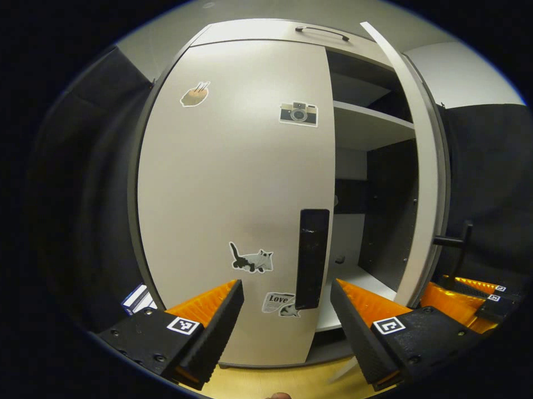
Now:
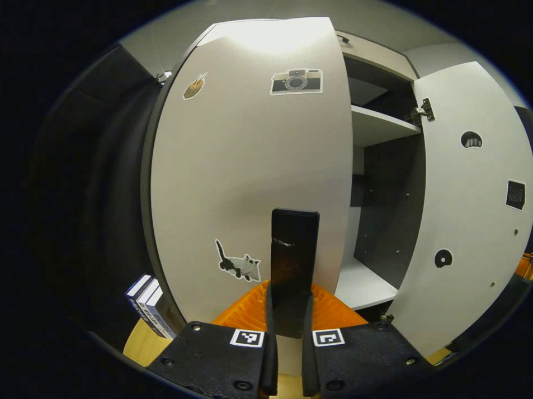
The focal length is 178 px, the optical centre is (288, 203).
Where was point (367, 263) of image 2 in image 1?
[372, 272]
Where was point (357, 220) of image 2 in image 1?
[360, 228]
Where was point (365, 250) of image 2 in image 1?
[370, 258]
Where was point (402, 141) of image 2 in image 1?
[408, 143]
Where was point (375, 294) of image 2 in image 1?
hidden
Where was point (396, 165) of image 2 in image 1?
[401, 169]
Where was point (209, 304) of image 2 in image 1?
hidden
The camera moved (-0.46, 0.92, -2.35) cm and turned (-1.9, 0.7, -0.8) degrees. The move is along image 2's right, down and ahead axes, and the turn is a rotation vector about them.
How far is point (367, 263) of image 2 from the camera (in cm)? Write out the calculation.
In image 1: (372, 272)
Lens distortion: too large to triangulate
Estimated depth: about 50.3 cm
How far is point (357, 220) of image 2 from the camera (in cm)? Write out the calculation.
In image 1: (360, 228)
Lens distortion: too large to triangulate
Estimated depth: about 57.7 cm
